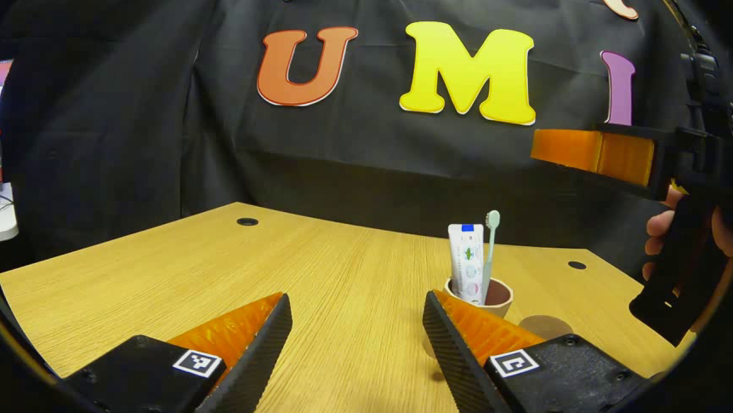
closest to cam between the point at 260,373 and the point at 338,94?

point at 260,373

From where this photo was taken, how far away is the point at 351,72, in cm? No need to be exact.

61

Pick the farther one: the point at 239,26 or the point at 577,111.

point at 239,26

Looking at this photo, is the point at 230,186 farther from the camera than the point at 272,243? Reply YES or NO.

YES

Q: distance between the point at 272,243 and the point at 230,186, in cm? No need to be exact.

33

What's the distance between the point at 338,94 and the point at 260,373, in cm? No need to be exact.

67

